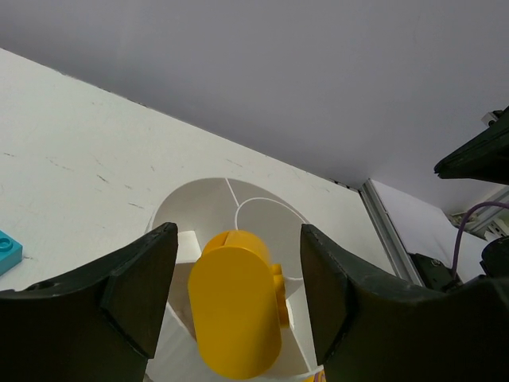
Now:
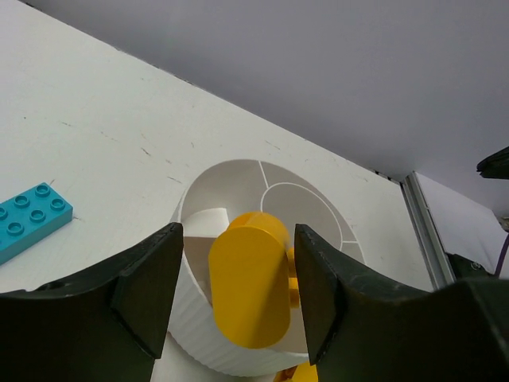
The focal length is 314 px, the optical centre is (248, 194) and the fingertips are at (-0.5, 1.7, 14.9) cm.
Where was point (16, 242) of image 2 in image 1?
out of view
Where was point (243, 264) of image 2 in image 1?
[225, 289]
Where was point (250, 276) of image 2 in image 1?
[234, 301]
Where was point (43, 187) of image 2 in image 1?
out of view
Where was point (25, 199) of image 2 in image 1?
out of view
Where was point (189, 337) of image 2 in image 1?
[170, 375]
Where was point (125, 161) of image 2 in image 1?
[80, 190]
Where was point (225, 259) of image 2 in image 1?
[206, 286]
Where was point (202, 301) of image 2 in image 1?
[183, 334]
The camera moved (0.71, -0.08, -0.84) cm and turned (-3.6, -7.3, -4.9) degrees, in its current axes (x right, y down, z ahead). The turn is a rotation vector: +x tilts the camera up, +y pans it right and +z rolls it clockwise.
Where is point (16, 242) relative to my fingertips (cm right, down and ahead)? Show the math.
Match in image 1: out of view, so can't triangulate
Depth by eye ≈ 20.9 cm
Right of the camera ≈ -15.7 cm
Down from the camera ≈ 3.3 cm
From the fingertips = (right, down, depth) - fingertips = (-15.7, 3.3, 20.9) - (-0.5, 1.7, 14.9) = (-15.2, 1.6, 6.0) cm
Between the fingers? no
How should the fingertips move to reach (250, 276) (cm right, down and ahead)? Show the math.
Match in image 1: (234, 301)
Lens distortion: small
With the camera's turn undone = (234, 301) rotated by (3.6, 7.3, 4.9) degrees = (266, 280)
Disparity in x = 266 - 250 = 16 px
Pixels from centre = 266 - 248 = 18 px
Depth = (focal length · move right - pixels from centre · move ahead) / disparity = (314 · 0.71 - 18 · (-0.84)) / 16 = (222.94 - (-15.12)) / 16 = 238.06 / 16 = 14.9 cm
Right of the camera = (x - centre x) · depth / focal length = (250 - 248) · 14.9 / 314 = 0.1 cm
Down from the camera = (y - centre y) · depth / focal length = (276 - 194) · 14.9 / 314 = 3.9 cm
From the fingertips = (right, down, depth) - fingertips = (0.1, 3.9, 14.9) - (-0.5, 1.7, 14.9) = (0.6, 2.2, 0.0) cm
Between the fingers? maybe
